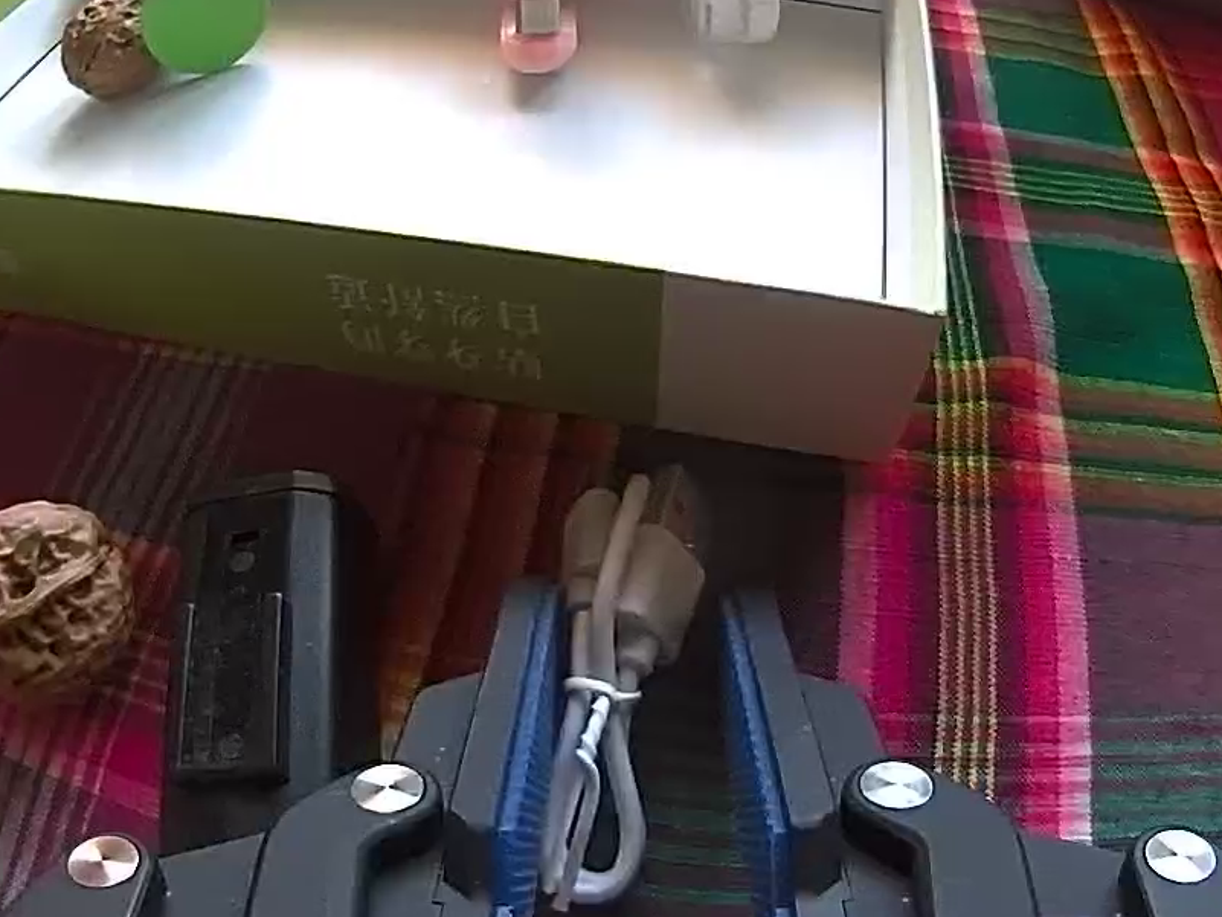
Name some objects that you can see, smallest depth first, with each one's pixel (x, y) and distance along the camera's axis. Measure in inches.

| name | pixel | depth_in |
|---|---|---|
| black plastic device | [272, 696] | 3.9 |
| white usb cable | [632, 572] | 4.8 |

